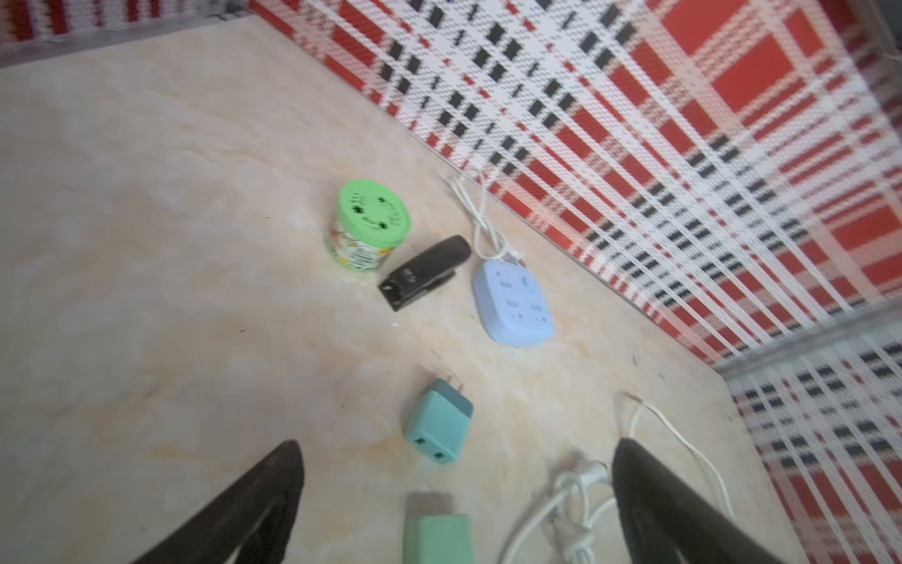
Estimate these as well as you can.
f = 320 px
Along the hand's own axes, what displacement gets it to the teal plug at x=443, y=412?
0.9 centimeters to the left; 11.2 centimeters down; 11.8 centimeters forward.

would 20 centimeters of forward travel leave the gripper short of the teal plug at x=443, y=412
No.

